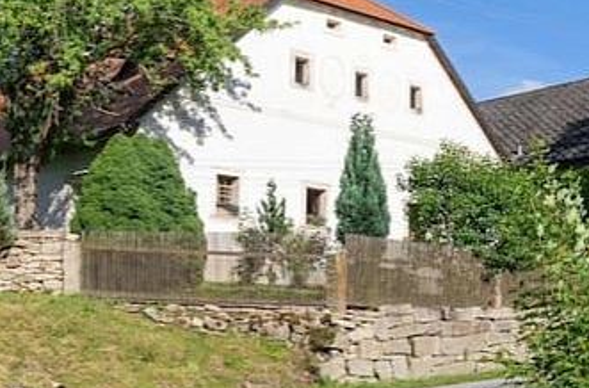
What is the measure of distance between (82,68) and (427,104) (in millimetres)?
11581

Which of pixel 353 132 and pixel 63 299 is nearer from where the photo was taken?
pixel 63 299

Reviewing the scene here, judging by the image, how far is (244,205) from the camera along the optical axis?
2706 centimetres

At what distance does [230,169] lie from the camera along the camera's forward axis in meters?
26.9

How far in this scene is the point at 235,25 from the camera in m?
24.9

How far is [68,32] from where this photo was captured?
22460mm

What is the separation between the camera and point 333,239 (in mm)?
27556

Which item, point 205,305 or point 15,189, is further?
point 15,189

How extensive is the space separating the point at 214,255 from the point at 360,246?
2.97 m

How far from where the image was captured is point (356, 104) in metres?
29.5

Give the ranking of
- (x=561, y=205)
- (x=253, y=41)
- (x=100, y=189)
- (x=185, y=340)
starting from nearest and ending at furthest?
(x=561, y=205) → (x=185, y=340) → (x=100, y=189) → (x=253, y=41)

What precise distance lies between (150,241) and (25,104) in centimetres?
606

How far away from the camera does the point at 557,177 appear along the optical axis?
11887 millimetres

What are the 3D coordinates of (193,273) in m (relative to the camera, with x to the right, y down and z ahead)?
(-1.93, 1.51, 19.85)

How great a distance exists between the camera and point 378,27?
30211mm

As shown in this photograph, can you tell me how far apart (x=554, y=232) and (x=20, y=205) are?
55.0 feet

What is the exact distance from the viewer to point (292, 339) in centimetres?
1896

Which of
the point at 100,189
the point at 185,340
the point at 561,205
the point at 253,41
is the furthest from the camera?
the point at 253,41

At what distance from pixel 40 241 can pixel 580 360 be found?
1338 cm

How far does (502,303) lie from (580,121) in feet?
74.4

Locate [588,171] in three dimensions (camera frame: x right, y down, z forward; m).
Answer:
(8.57, -0.61, 31.71)

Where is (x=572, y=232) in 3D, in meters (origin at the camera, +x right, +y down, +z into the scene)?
(2.68, 0.38, 10.42)
